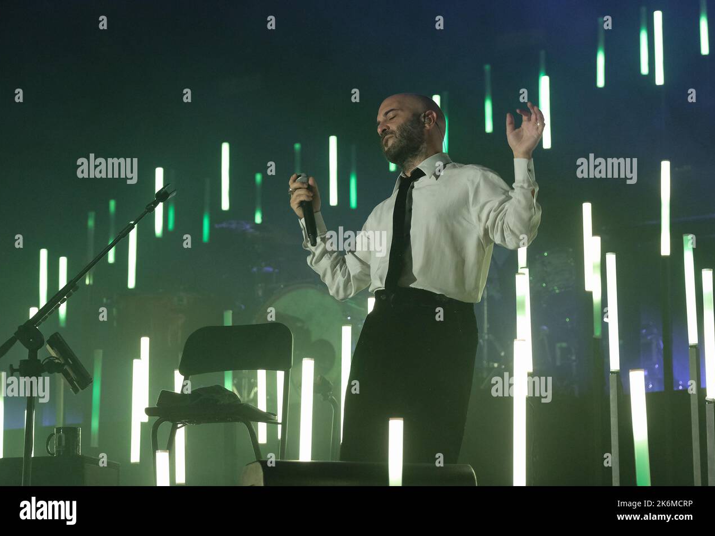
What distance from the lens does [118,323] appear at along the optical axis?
447 cm

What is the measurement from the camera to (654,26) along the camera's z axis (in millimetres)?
3760

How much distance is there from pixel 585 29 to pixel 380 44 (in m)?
1.09

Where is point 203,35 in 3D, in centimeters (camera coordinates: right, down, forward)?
(-86, -130, 444)

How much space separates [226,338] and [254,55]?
1.80 m

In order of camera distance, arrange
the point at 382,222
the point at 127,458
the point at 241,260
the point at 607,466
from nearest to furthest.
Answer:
the point at 382,222, the point at 607,466, the point at 127,458, the point at 241,260

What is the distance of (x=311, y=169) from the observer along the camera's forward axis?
4.81 metres

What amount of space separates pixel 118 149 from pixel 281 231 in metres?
1.11

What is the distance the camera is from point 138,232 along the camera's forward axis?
4.74 metres

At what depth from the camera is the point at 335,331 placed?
472 centimetres

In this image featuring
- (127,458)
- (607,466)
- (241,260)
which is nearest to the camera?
(607,466)

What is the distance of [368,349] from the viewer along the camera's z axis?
7.74 ft

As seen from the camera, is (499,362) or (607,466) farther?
(499,362)

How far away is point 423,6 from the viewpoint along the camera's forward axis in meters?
4.25

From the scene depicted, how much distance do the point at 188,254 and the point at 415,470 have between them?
12.0 feet

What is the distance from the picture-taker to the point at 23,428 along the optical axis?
4735mm

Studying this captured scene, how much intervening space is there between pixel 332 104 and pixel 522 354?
294 centimetres

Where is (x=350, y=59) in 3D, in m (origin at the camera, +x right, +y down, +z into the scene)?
(-0.04, -1.17, 4.48)

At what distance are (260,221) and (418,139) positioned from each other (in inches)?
95.8

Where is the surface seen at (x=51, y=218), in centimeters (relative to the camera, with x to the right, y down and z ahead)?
(-179, -29, 463)

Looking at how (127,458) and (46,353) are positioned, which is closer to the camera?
(127,458)

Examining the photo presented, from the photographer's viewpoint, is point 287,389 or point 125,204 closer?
point 287,389

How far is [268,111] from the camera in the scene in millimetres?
4730
